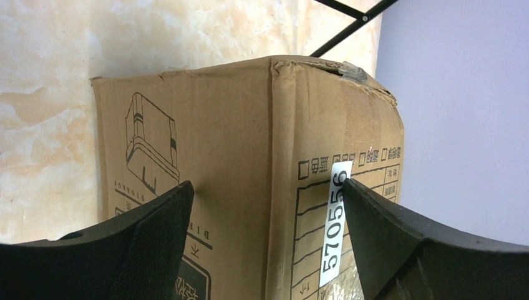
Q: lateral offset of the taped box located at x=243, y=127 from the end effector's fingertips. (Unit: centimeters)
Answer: left 1.2
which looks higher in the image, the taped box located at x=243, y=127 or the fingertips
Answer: the taped box located at x=243, y=127
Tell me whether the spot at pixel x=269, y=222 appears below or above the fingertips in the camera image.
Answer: below
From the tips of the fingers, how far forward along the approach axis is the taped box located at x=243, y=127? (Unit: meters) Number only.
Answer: 0.007
